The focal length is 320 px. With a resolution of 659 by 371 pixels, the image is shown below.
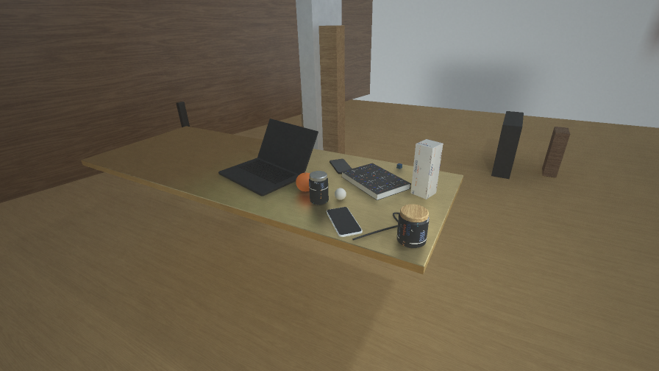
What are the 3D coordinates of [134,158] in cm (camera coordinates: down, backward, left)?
(-13.4, -161.6, 97.3)

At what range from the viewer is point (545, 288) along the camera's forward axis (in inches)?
69.80

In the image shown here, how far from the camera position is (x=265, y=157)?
1.521m

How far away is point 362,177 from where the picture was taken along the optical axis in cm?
130.5

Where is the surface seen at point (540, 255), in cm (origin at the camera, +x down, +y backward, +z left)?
(43.2, -201.8, -131.6)

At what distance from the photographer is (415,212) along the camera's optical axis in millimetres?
910

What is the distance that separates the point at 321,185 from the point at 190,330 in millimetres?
1066

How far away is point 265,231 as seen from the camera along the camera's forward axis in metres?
2.318

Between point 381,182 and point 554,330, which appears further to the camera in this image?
point 554,330

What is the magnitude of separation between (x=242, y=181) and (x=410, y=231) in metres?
0.735

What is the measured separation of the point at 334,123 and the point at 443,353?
1914 mm

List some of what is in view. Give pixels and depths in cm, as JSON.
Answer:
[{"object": "jar", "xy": [412, 226], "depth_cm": 89.2}, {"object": "book", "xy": [376, 181], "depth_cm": 126.7}, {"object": "laptop", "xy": [275, 159], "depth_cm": 147.6}, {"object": "box", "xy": [426, 168], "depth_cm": 113.7}]

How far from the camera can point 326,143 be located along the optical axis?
2911 mm

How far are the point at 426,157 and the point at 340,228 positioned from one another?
1.290 feet

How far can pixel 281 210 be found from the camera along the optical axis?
1.140m

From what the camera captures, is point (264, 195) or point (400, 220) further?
point (264, 195)

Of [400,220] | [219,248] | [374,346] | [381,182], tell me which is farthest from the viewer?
[219,248]

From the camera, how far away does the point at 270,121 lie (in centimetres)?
153.6
